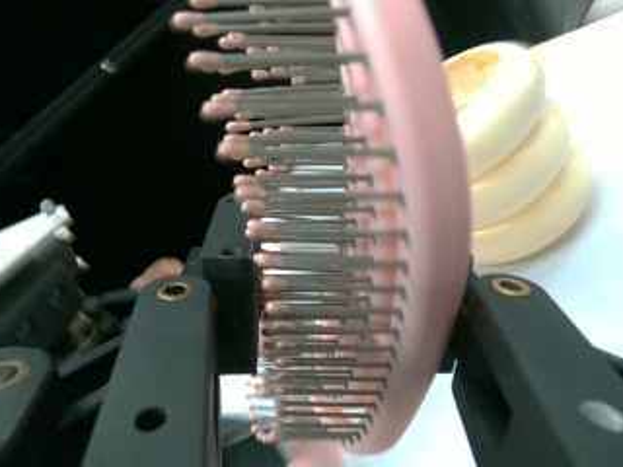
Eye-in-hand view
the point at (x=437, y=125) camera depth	6 cm
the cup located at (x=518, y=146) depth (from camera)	22 cm
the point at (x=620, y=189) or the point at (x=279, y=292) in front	the point at (x=279, y=292)
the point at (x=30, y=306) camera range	17 cm
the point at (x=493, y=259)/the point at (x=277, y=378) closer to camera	the point at (x=277, y=378)
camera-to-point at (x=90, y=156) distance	107 cm
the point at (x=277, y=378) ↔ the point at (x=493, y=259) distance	20 cm
